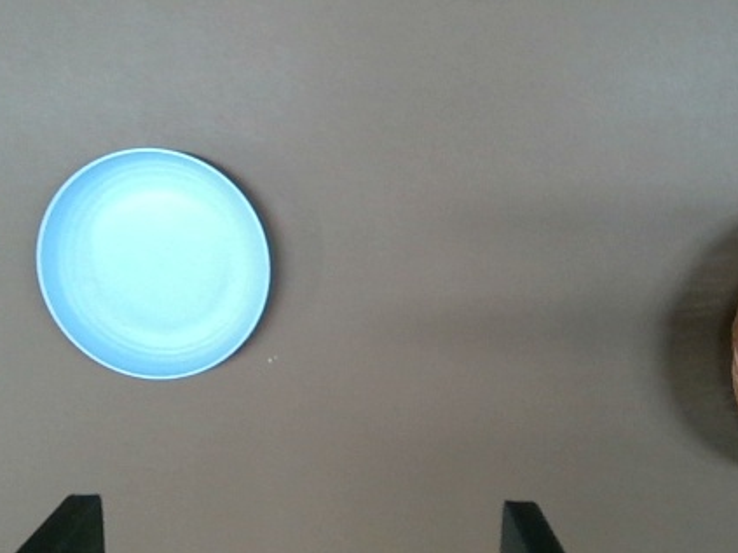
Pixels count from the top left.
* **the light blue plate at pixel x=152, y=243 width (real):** 19.5 centimeters.
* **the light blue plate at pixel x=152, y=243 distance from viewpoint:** 57.9 centimeters.
